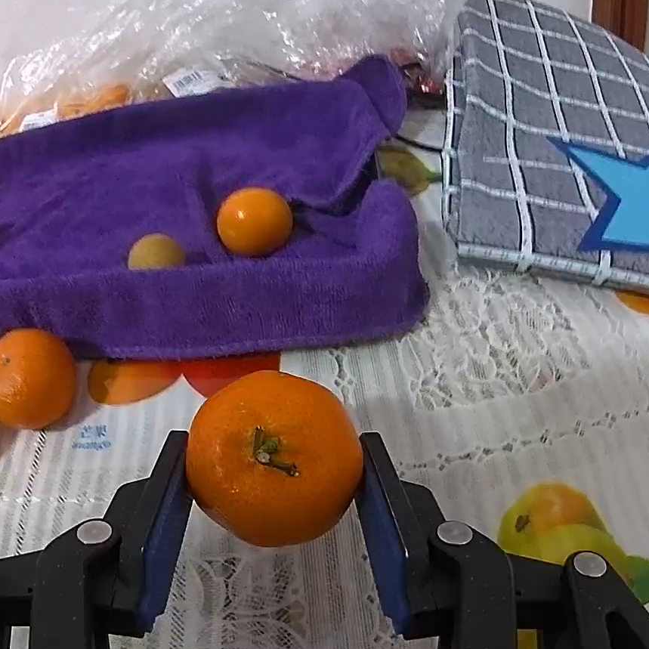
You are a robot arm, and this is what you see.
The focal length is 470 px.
Q: To shove the whole grey checked cloth at (x=539, y=86) toward the middle of the image, which side of it do you press on, right or left? Format: JSON
A: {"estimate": "right"}
Q: Which way, left or right, should the robot turn its wrist to bring the whole grey checked cloth at (x=539, y=86) to the middle of the picture? Format: JSON
A: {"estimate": "right"}
